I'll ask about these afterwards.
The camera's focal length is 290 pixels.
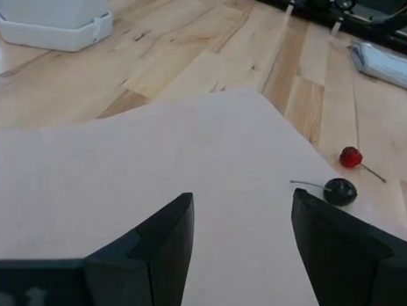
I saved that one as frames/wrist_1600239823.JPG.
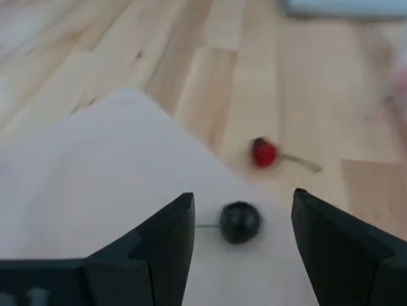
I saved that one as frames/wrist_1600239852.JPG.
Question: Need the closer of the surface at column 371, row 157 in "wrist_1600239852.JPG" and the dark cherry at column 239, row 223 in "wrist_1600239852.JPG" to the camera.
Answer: dark cherry at column 239, row 223 in "wrist_1600239852.JPG"

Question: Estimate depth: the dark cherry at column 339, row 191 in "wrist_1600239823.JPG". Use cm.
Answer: 23.0

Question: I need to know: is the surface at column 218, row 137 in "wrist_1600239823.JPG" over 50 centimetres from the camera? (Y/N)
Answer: N.

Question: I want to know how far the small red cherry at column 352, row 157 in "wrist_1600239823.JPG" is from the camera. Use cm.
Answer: 27.4

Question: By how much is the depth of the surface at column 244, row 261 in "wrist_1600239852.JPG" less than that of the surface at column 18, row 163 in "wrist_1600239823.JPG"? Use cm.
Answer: 4.4

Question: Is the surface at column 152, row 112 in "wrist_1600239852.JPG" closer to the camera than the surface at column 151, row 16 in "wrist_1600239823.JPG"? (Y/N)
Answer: Y.

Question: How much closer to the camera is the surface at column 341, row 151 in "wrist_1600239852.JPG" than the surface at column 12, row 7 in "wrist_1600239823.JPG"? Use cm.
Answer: 6.4

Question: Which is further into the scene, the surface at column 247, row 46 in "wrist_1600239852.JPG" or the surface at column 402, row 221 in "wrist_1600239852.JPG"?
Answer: surface at column 247, row 46 in "wrist_1600239852.JPG"

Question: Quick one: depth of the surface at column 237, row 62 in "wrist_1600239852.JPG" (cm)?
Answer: 31.3

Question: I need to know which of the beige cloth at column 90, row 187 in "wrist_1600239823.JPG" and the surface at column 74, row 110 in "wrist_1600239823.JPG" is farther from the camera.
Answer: surface at column 74, row 110 in "wrist_1600239823.JPG"

